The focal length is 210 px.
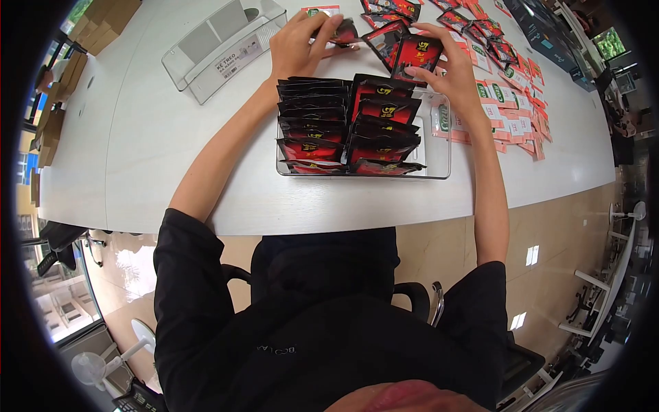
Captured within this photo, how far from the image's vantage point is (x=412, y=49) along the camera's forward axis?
241mm

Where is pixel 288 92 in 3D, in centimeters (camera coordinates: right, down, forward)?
(-5.4, -10.2, 19.9)

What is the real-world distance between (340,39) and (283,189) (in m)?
0.229

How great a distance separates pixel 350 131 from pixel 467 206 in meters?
0.242

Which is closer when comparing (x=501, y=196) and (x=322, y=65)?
(x=501, y=196)

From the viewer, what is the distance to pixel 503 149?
12.31 inches

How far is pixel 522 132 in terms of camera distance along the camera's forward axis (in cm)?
29.9

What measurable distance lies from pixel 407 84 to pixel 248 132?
8.17 inches

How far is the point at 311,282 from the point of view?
17.48 inches

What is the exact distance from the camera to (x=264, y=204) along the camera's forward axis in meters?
0.286

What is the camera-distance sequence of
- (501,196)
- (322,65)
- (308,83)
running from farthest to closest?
(322,65), (501,196), (308,83)

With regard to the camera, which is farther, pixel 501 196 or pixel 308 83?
pixel 501 196

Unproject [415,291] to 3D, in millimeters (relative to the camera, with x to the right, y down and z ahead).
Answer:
(202, 267, 495)

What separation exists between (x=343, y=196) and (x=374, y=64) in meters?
0.225

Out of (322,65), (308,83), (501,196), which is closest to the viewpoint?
(308,83)

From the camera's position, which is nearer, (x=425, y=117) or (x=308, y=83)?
(x=308, y=83)

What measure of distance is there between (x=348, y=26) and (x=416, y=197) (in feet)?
0.859

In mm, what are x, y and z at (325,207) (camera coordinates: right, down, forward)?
(-20, 23, 292)

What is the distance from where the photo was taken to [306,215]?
29.0 centimetres

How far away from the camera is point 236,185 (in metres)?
0.284

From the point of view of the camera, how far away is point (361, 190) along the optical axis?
0.295 metres

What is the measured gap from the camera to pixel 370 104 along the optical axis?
0.212 m

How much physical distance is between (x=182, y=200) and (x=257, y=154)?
0.126 metres
